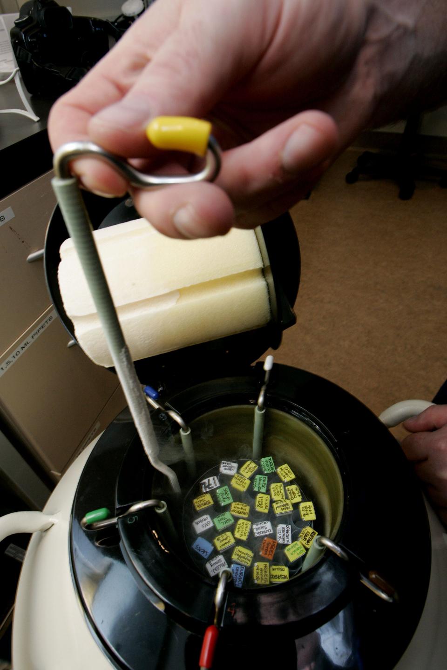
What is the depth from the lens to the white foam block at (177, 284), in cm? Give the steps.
Edge pixels: (64, 308), (261, 255)
Real size parallel to the image plane ≈ 22.1 cm
Apparent size = √((261 - 64)² + (308 - 255)²) = 204 px
Focal length ≈ 400 px
Depth = focal length · real size / apparent size = 400 · 22.1 / 204 = 43.3 cm
